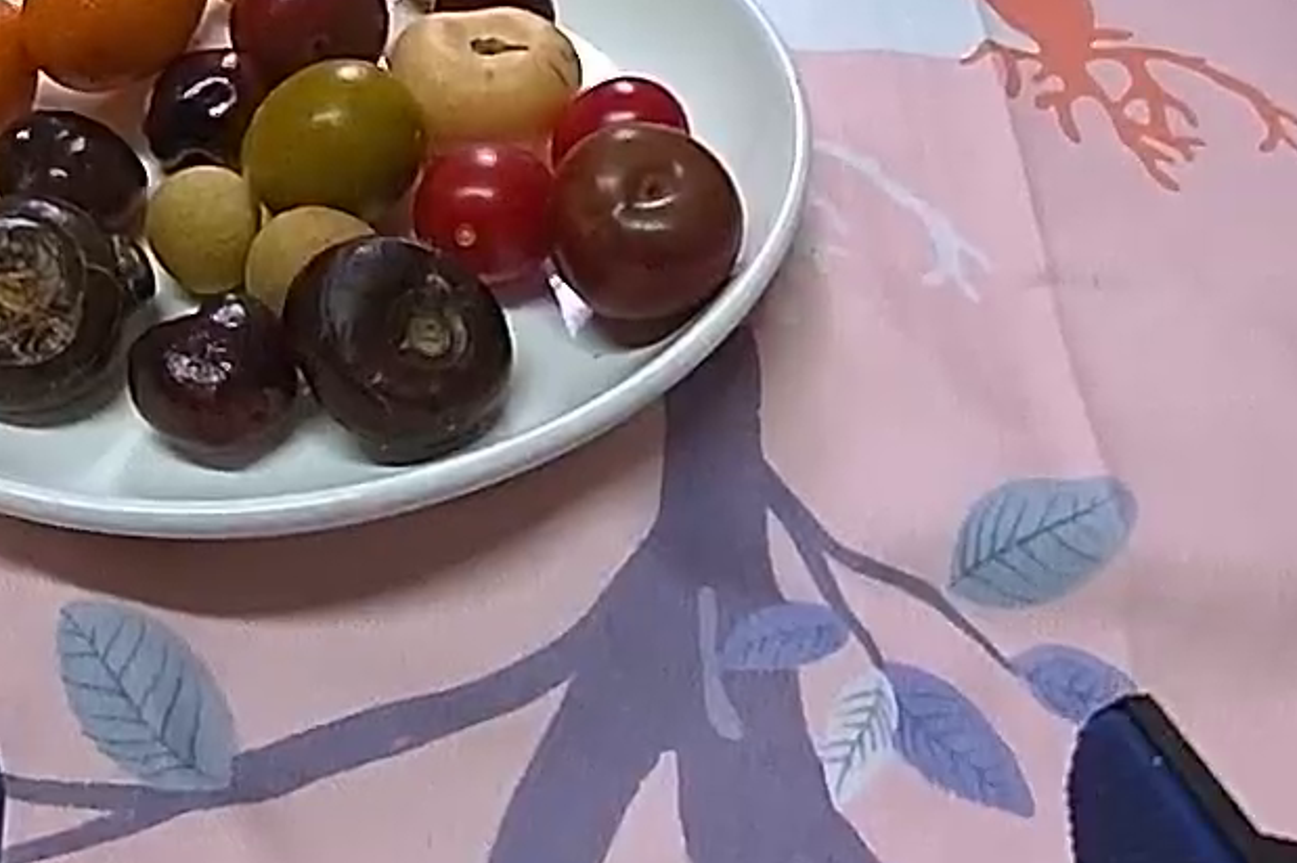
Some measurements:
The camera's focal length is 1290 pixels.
Which is nearer to us in this shot, the dark purple fruit seen at (x=216, y=384) or the plate? -> the dark purple fruit
If I drew a straight line from the plate seen at (x=646, y=5) to the dark red tomato seen at (x=482, y=204), how long would it be? -> 10.7 centimetres
how wide would u say the dark purple fruit seen at (x=216, y=384) is -> 3.1 centimetres
